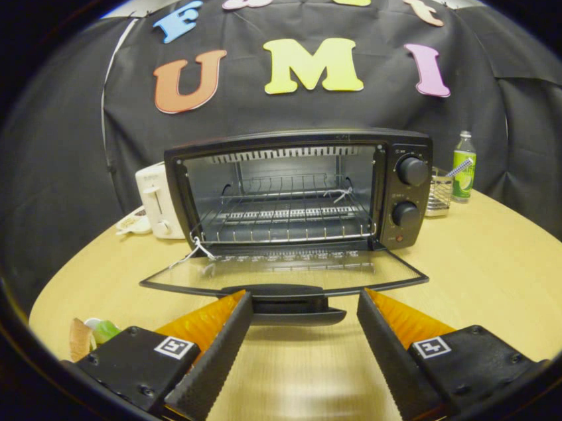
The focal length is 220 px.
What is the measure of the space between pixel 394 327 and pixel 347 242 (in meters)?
0.22

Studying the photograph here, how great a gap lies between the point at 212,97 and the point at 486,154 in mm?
1126

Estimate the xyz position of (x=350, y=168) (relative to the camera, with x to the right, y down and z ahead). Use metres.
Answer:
(0.128, -0.093, 0.387)

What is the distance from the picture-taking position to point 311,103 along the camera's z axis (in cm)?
62.8

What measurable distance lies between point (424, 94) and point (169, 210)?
88.1 centimetres

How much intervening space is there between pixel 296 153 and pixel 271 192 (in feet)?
0.82

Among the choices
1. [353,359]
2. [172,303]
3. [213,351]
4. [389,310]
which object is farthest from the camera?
[172,303]

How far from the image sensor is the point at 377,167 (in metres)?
0.23

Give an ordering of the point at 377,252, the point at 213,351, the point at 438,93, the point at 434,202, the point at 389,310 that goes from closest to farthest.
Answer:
the point at 213,351 < the point at 389,310 < the point at 377,252 < the point at 434,202 < the point at 438,93

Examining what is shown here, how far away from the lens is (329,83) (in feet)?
1.97

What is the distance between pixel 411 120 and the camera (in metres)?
0.60

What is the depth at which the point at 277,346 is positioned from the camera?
164mm

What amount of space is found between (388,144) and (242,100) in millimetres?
607

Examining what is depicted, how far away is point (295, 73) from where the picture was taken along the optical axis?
0.60m

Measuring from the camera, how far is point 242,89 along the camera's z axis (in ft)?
2.07

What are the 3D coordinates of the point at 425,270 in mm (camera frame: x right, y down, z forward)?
(189, 90, 230)

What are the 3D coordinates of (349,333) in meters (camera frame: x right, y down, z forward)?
(0.061, 0.134, 0.167)

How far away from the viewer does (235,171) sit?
18.06 inches

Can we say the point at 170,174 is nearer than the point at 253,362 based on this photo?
No

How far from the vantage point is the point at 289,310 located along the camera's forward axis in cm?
13.9

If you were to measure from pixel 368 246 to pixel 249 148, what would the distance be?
0.714 ft

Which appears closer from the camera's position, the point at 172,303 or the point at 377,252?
the point at 172,303

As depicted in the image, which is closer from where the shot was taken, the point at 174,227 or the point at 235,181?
the point at 174,227
